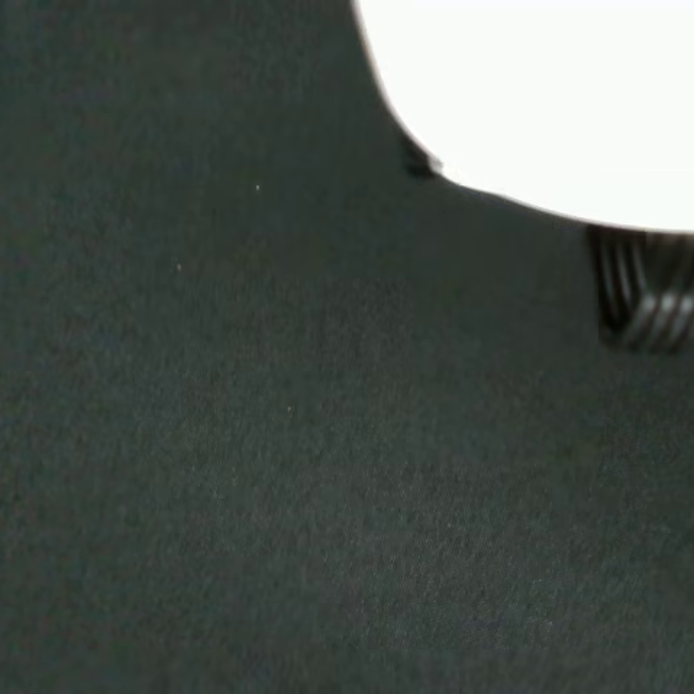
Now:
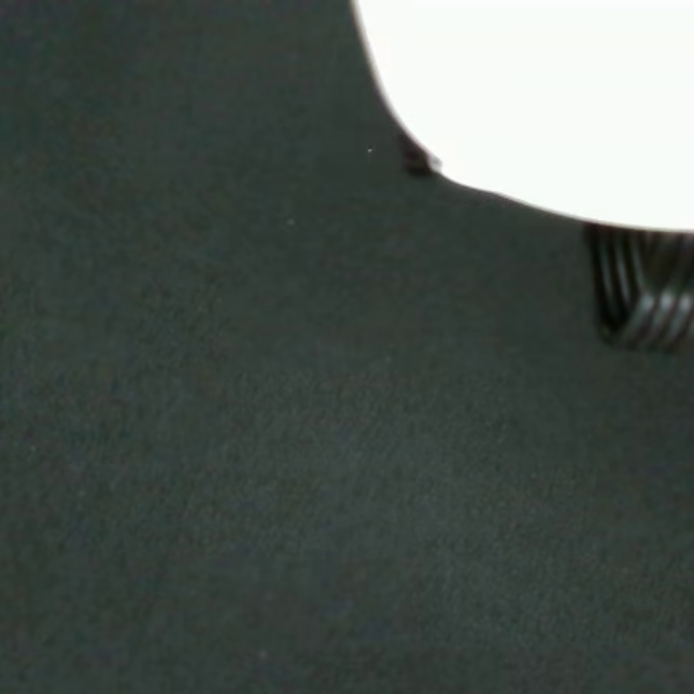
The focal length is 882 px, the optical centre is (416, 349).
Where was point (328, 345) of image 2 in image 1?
[225, 396]
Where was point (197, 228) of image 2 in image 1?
[82, 279]
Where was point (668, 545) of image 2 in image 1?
[594, 595]
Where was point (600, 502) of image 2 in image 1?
[520, 551]
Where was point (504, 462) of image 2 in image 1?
[417, 513]
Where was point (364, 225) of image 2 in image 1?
[256, 268]
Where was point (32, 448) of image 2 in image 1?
out of view
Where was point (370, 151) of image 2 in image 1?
[257, 190]
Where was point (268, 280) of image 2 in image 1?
[159, 330]
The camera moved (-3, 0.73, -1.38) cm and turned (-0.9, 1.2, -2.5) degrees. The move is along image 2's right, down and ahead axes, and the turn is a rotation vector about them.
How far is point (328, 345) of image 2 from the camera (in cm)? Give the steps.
Match in image 1: (225, 396)
Lens distortion: small
With the camera's turn undone = (225, 396) rotated by (0.9, -1.2, 2.5) degrees = (204, 374)
Shift in x = 204 - 328 = -124 px
Pixels from centre = 204 - 416 = -212 px
Depth = (focal length × move right - pixels from centre × move ahead) / shift = (882 × (-3) - (-212) × (-1.38)) / (-124) = (-2646 - 292.56) / (-124) = -2938.56 / (-124) = 23.7 cm
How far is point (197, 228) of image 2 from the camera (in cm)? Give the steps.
Match in image 1: (82, 279)
Lens distortion: small
With the camera's turn undone = (82, 279) rotated by (0.9, -1.2, 2.5) degrees = (64, 249)
Shift in x = 64 - 197 = -133 px
Pixels from centre = 64 - 416 = -352 px
Depth = (focal length × move right - pixels from centre × move ahead) / shift = (882 × (-3) - (-352) × (-1.38)) / (-133) = (-2646 - 485.76) / (-133) = -3131.76 / (-133) = 23.5 cm
